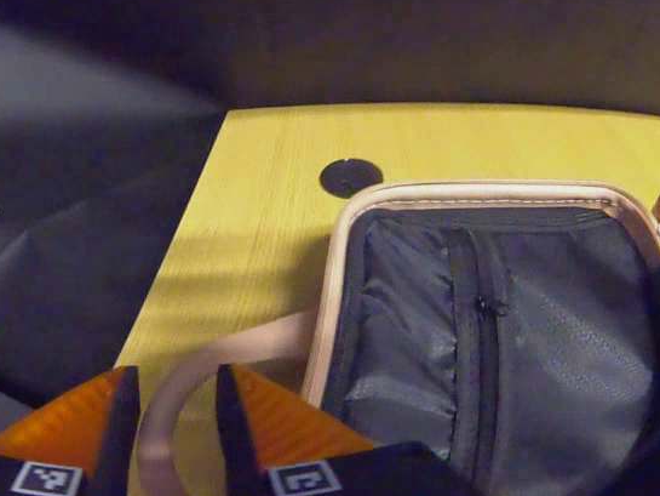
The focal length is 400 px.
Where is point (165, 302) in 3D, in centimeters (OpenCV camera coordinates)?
(-11.5, 4.7, 26.2)

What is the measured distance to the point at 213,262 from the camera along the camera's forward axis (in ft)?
0.936

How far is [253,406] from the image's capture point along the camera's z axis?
114 millimetres

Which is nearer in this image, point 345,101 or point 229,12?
point 229,12

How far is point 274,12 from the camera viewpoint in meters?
0.266

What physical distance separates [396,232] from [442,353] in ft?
0.272

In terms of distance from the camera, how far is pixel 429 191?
237mm

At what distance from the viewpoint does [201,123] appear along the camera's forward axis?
0.394m

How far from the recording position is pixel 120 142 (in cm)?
35.2

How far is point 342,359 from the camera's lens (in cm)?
17.8

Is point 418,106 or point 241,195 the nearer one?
point 241,195

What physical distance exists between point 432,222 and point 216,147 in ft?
0.810

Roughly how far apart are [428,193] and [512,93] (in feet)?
0.800

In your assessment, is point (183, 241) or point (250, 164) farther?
point (250, 164)

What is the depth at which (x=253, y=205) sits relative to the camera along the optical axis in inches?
12.58

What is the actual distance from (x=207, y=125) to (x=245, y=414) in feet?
1.241

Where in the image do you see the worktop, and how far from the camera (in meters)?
[253,237], 0.300 meters

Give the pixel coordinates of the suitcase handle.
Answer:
[161, 431]

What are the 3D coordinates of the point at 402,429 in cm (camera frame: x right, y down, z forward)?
(4.0, 9.1, 15.7)
